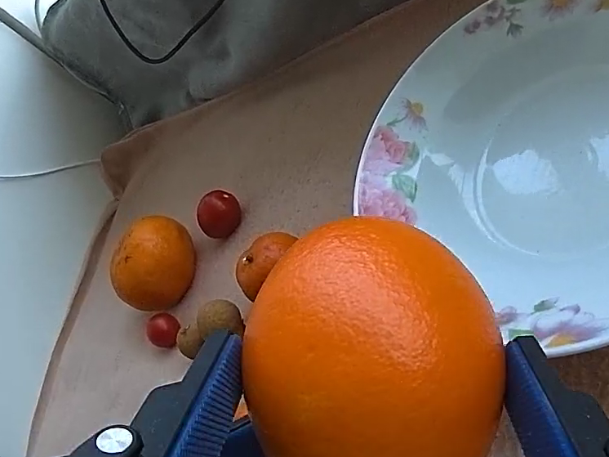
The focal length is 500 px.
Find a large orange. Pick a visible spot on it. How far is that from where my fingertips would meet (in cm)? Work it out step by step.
Where the fingertips would meet: pixel (371, 353), depth ≈ 12.9 cm
Large orange: pixel (371, 348), depth ≈ 9.2 cm
Ahead = object depth - fingertip depth = 9.2 - 12.9 = -3.7 cm
Right of the fingertips ≈ 0.0 cm
Down from the fingertips ≈ -1.1 cm
Straight-line distance = sqrt(ahead^2 + right^2 + down^2) = sqrt((-3.7)^2 + 0.0^2 + (-1.1)^2) = 3.9 cm
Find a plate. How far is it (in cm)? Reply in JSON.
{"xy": [588, 138], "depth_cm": 18.8}
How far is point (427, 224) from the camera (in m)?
0.207
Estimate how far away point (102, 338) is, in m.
0.402
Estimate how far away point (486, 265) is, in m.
0.186
